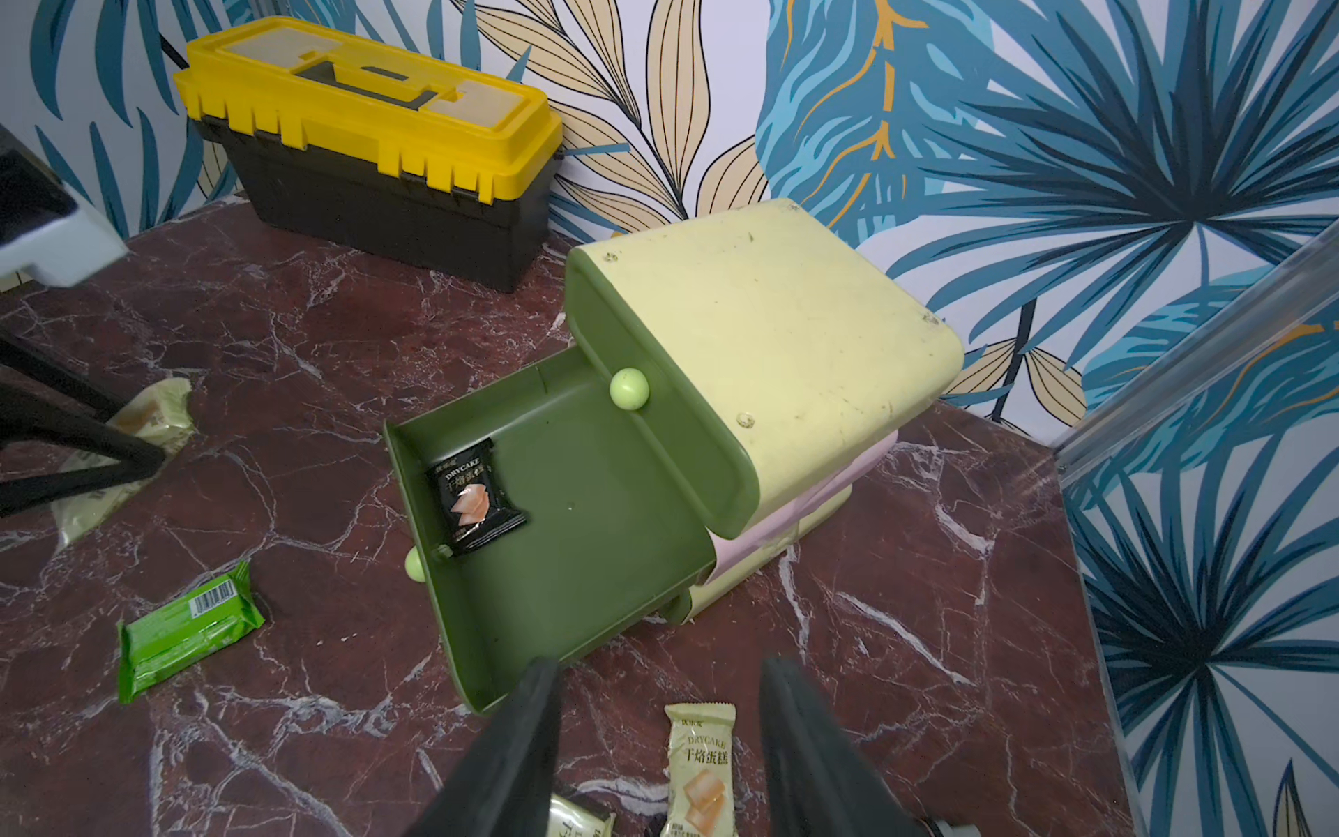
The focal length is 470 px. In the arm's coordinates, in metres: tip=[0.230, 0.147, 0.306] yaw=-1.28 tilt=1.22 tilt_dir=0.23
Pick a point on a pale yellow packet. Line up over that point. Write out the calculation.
Pale yellow packet: pixel (701, 767)
Going straight down, the gripper lands at: (577, 815)
Offset right in the picture ≈ 0.081 m
Offset up in the picture ≈ 0.027 m
Picture right, in the arm's axes = (cos(yaw), sin(yaw)) = (cos(-1.28), sin(-1.28)) = (0.287, -0.958)
Picture up, in the arm's axes = (-sin(yaw), cos(yaw)) = (0.958, 0.287)
Move = offset right × picture right + offset up × picture up = 0.081 × (0.287, -0.958) + 0.027 × (0.958, 0.287) = (0.049, -0.070) m
Goal = tip + move = (0.230, 0.147) + (0.049, -0.070) = (0.279, 0.077) m
Length of the move = √(0.049² + (-0.070)²) = 0.085 m
Already lined up (within 0.02 m)? 0.085 ≥ 0.02, so no
